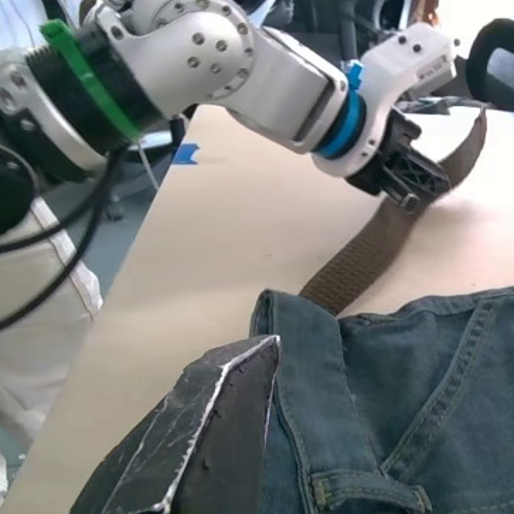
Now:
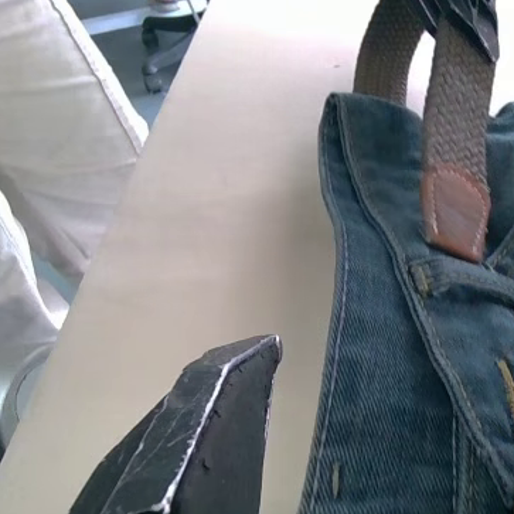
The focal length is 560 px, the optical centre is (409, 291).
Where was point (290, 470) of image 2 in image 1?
out of view
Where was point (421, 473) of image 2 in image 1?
out of view
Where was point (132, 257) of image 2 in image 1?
[58, 470]
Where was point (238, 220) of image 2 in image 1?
hidden
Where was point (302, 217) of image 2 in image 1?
hidden
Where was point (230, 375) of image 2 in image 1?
on the gripper
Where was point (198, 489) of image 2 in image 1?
on the gripper
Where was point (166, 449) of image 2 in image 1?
on the gripper
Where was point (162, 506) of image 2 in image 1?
on the gripper
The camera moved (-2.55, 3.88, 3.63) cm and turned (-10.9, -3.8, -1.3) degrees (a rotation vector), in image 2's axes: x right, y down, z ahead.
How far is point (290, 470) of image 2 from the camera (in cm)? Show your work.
Match in image 1: out of view, so can't triangulate
Depth by eye ≈ 15.8 cm
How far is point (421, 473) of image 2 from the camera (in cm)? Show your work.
Match in image 1: out of view, so can't triangulate
Depth by eye ≈ 14.5 cm
